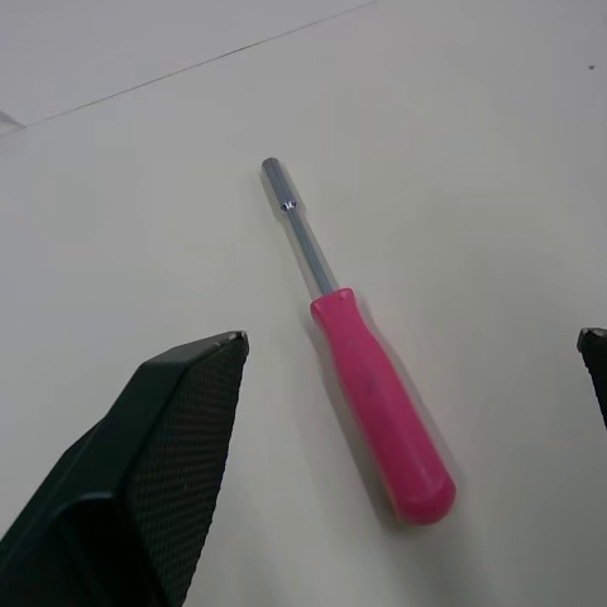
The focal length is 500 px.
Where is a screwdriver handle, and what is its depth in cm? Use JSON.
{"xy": [419, 483], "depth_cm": 14.6}
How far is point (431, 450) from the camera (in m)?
0.154
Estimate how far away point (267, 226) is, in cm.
23.0
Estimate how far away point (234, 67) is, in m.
0.302
